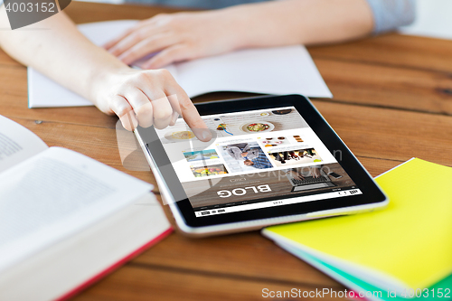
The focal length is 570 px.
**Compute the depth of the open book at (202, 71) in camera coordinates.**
28.1 inches

